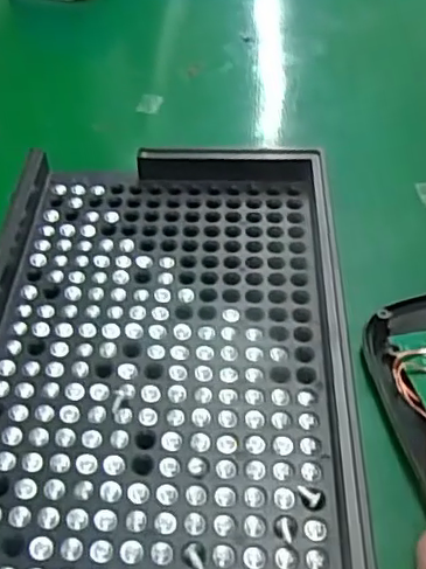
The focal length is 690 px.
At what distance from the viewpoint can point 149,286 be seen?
0.605ft

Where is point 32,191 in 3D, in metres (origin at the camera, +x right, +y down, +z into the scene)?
(-0.056, -0.029, 0.210)

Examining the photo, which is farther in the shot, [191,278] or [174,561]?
[191,278]

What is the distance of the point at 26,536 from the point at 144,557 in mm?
24

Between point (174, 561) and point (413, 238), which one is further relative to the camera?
point (413, 238)

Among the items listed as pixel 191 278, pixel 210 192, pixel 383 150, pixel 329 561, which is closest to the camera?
pixel 329 561

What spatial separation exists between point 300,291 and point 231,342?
24mm

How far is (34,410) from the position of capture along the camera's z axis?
0.16 metres

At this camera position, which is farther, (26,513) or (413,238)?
(413,238)

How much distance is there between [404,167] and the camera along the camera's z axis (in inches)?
11.51

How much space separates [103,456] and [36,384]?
0.03m

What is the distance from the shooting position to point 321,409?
0.16 metres

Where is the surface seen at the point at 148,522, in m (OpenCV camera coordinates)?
(-0.013, 0.048, 0.143)

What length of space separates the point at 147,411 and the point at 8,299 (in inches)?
2.02

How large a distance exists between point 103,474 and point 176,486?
1.6 centimetres

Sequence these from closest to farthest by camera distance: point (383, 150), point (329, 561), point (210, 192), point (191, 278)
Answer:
1. point (329, 561)
2. point (191, 278)
3. point (210, 192)
4. point (383, 150)

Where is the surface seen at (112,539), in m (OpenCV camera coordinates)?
(-0.020, 0.050, 0.141)

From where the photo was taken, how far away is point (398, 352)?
0.592ft

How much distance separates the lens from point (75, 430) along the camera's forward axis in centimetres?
15.7

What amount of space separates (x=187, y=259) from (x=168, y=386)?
41mm

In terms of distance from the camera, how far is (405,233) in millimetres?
298

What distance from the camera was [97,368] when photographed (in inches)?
6.62

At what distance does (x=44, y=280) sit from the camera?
0.612 ft
